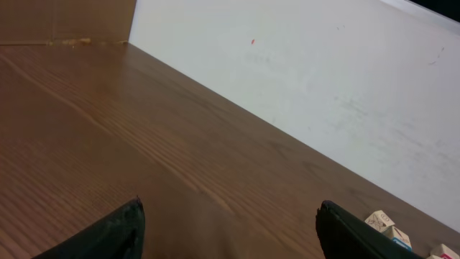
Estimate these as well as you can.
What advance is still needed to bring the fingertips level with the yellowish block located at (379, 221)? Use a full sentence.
Along where the gripper points, the separation between its tips and the yellowish block located at (379, 221) is 0.231 meters.

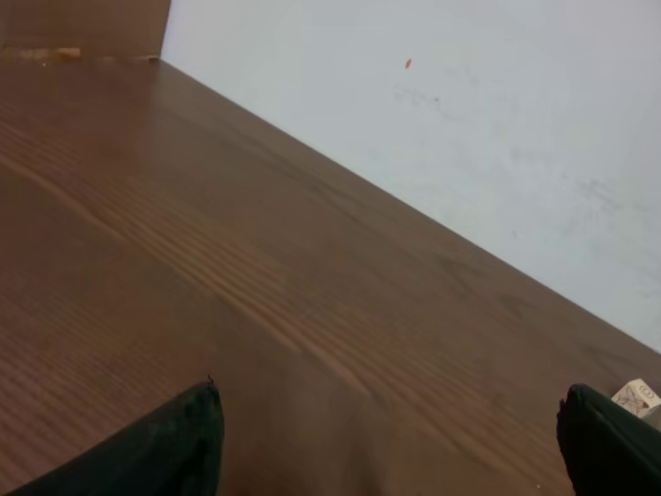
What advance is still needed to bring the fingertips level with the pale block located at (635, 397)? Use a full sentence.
Along where the gripper points, the separation between its tips and the pale block located at (635, 397) is 0.258 meters.

